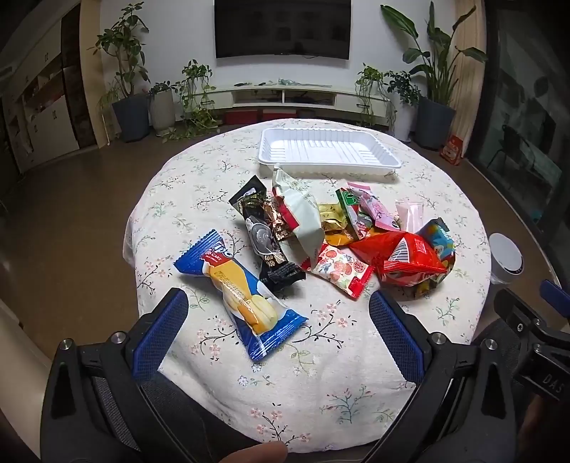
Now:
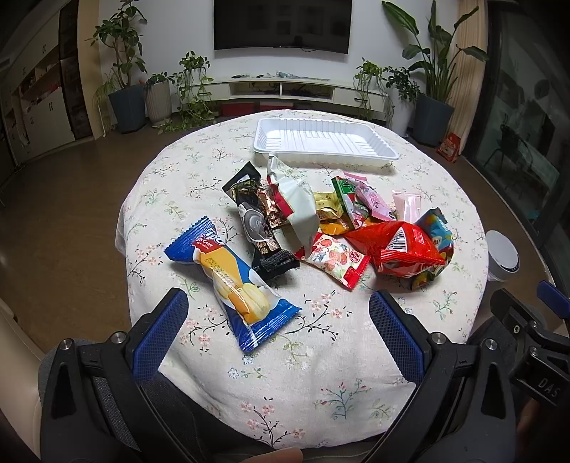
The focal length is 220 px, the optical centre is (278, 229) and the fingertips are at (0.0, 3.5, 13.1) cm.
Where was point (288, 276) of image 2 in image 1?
[295, 287]
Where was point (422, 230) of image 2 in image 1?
[424, 240]
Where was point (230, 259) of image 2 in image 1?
[238, 272]
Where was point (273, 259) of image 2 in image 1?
[280, 271]
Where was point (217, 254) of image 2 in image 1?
[225, 267]
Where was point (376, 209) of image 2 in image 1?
[380, 219]
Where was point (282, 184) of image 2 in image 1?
[288, 196]
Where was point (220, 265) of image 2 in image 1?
[229, 278]
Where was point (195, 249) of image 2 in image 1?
[205, 262]
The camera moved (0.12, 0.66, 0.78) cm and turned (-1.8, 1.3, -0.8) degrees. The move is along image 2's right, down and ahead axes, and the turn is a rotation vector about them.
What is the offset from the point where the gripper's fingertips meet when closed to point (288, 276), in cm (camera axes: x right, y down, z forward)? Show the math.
Match in image 1: (295, 287)
Lens distortion: small
Corrected for the turn = (295, 287) rotated by (1.8, -1.3, 0.8) degrees = (289, 280)
Shift in y = 280 - 276 = 4 px, too small to triangulate
Depth by eye: about 23.4 cm
Right of the camera = (x - centre x) * depth / focal length = (288 - 278) * 23.4 / 220 = 1.1 cm
Down from the camera = (y - centre y) * depth / focal length = (276 - 229) * 23.4 / 220 = 5.0 cm
From the fingertips = (right, down, depth) - fingertips = (1.1, 5.0, 23.4) - (0.0, 3.5, 13.1) = (1.1, 1.5, 10.3) cm
If I closed now, would that point be between the fingertips? no
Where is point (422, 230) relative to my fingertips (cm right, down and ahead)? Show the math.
Match in image 1: (424, 240)
Lens distortion: too large to triangulate
Depth by eye: about 19.3 cm
Right of the camera: about 14.9 cm
Down from the camera: about 0.2 cm
From the fingertips = (right, down, depth) - fingertips = (14.9, 0.2, 19.3) - (0.0, 3.5, 13.1) = (14.9, -3.3, 6.2) cm
If I closed now, would that point be between the fingertips? no
